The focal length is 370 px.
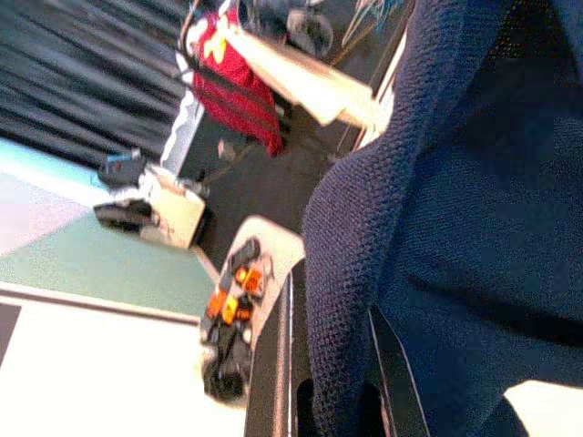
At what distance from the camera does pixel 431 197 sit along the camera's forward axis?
102mm

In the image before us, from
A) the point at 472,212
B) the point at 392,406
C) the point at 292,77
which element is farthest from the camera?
the point at 292,77

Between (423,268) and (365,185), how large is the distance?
0.047m

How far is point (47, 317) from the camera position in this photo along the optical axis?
1224 millimetres

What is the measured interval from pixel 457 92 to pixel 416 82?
0.019 metres

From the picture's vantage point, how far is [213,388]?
117.4 cm

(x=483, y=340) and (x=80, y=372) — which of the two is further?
(x=80, y=372)

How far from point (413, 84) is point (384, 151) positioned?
0.014m

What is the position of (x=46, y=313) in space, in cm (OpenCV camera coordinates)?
(-83.1, 32.7, 124.2)

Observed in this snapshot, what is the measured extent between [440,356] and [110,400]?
45.28 inches

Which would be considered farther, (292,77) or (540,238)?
(292,77)

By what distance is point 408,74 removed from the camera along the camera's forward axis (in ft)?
0.229

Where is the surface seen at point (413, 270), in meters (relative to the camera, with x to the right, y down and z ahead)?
(0.033, 0.015, 0.104)

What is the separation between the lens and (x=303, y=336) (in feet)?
0.237

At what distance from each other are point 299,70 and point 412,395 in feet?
3.443

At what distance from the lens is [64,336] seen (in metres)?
1.172

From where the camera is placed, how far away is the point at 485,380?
4.25 inches

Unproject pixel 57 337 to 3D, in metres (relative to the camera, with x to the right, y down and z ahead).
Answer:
(-0.739, 0.378, 1.154)

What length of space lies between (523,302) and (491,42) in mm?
76

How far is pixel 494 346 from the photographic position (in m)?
0.109

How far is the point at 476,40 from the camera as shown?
0.077 meters

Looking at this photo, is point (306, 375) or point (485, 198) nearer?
point (306, 375)

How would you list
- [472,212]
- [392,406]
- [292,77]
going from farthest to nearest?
1. [292,77]
2. [472,212]
3. [392,406]
